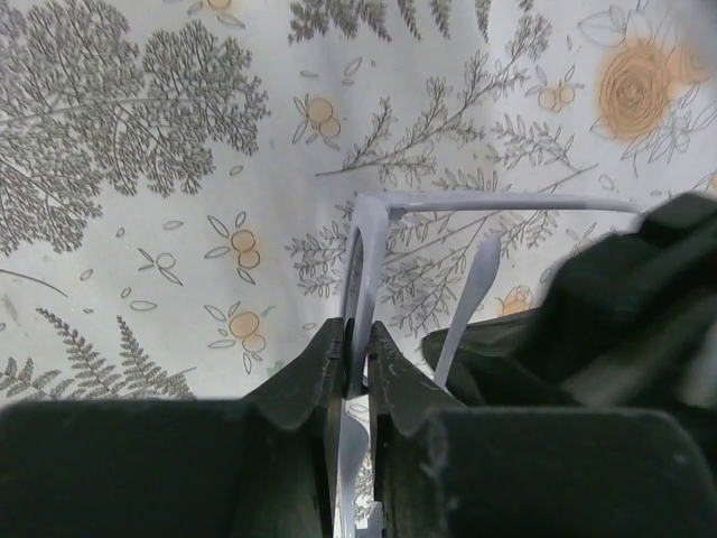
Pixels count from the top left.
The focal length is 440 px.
The spot at column 646, row 283 has a depth from the camera of 7.8 cm.
From the viewpoint of this photo, the spot at column 229, row 175 is 17.2 cm away.
Looking through the camera, the spot at column 659, row 111 is about 21.4 cm away.
The spot at column 645, row 230 appears at a camera distance of 9.4 cm.
The segment joining the spot at column 449, row 450 and the spot at column 617, row 131 has a length of 22.5 cm.
Measured point to point, the spot at column 229, row 175 and the spot at column 659, row 111 are 20.9 cm apart.
The camera is separated from the spot at column 663, row 256 by 8.4 cm.
The camera sees the spot at column 617, row 131 at a depth of 21.1 cm.
